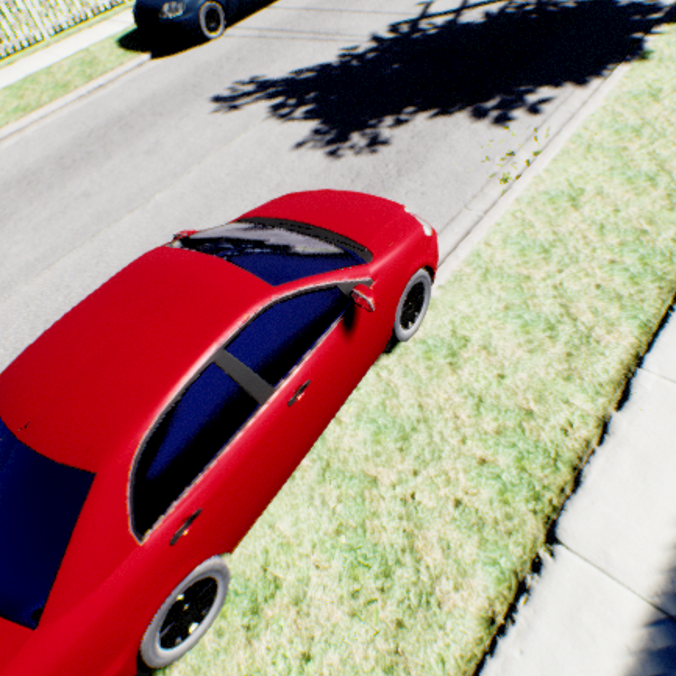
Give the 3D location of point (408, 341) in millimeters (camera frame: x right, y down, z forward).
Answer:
(688, 19, 4869)

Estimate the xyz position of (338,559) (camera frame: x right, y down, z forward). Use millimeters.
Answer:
(3, 1621, 3733)

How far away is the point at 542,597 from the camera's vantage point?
341 cm

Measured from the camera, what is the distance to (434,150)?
7.01 meters

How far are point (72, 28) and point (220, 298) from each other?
13797 mm

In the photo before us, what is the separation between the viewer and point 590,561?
349 centimetres

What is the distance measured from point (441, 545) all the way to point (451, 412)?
1101 millimetres

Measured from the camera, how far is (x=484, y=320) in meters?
4.89

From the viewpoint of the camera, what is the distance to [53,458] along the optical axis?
284 cm

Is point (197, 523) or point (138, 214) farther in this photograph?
point (138, 214)

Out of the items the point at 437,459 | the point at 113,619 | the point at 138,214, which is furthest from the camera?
the point at 138,214

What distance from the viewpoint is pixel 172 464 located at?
297 centimetres

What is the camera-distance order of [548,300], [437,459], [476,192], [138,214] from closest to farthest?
[437,459]
[548,300]
[476,192]
[138,214]

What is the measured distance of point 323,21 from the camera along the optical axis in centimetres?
1068

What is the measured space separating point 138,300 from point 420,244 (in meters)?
2.45

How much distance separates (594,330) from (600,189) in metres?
2.18

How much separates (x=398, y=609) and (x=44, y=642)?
2.12m

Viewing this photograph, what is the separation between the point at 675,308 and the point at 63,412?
202 inches

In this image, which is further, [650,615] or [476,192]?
[476,192]

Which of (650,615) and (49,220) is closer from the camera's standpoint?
(650,615)

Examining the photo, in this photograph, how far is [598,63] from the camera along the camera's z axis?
7.89 m

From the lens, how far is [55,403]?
3027 millimetres

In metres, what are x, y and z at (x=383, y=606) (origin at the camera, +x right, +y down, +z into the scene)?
(0.31, 1.84, 3.50)
